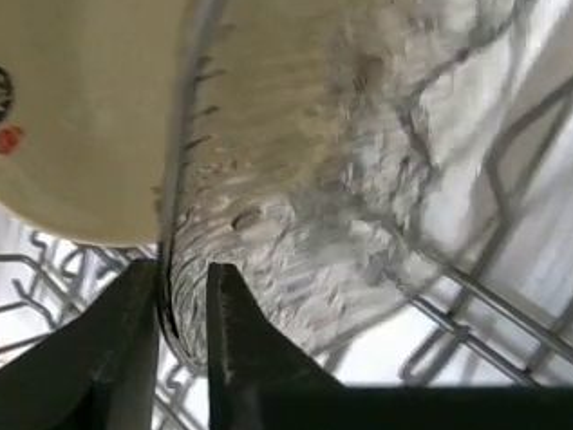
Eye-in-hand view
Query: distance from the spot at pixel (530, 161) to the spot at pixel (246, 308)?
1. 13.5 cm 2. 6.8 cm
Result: 1. 13.5 cm
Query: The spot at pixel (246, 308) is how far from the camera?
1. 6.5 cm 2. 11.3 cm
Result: 2. 11.3 cm
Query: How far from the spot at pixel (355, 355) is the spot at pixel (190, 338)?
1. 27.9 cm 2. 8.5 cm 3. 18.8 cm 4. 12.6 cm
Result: 4. 12.6 cm
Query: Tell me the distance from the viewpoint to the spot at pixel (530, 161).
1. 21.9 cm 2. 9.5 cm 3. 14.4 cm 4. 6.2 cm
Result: 1. 21.9 cm
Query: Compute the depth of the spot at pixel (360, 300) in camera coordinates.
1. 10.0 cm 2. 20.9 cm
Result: 2. 20.9 cm
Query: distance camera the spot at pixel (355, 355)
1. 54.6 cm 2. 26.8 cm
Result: 2. 26.8 cm
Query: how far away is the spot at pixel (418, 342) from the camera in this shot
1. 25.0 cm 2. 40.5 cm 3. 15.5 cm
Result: 1. 25.0 cm
